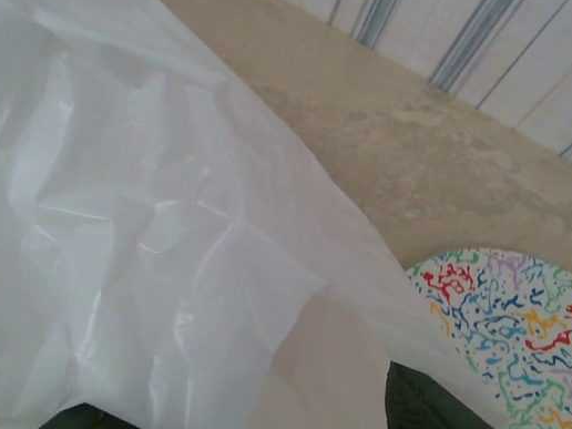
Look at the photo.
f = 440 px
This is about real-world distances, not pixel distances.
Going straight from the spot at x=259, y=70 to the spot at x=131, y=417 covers 33.9 cm.
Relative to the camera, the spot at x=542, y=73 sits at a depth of 37.5 cm.
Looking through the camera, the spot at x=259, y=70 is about 37.7 cm away.
